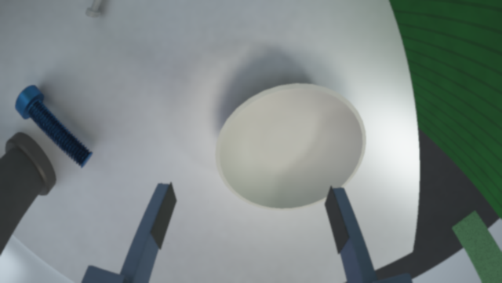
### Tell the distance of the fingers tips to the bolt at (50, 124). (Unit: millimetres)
~184 millimetres

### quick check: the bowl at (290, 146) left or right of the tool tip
right

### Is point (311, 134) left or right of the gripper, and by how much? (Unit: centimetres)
right 4.5 centimetres

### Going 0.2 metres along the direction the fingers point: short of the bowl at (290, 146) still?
no

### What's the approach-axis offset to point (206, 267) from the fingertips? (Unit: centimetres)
~6.7 centimetres

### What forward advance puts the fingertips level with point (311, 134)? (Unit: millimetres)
~65 millimetres

